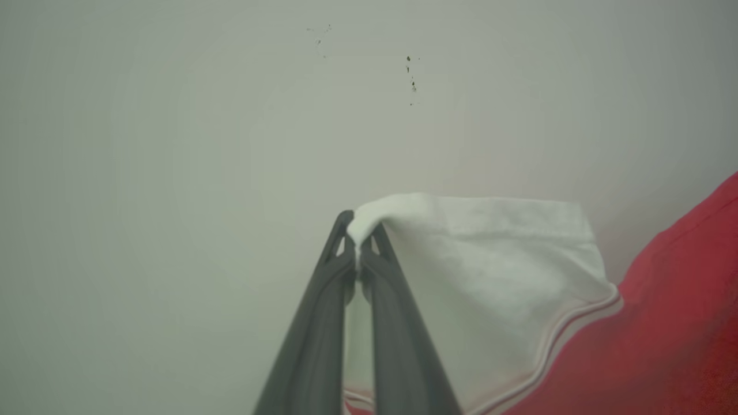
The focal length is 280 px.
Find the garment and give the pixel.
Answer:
(495,271)

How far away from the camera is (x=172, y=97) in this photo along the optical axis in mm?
301
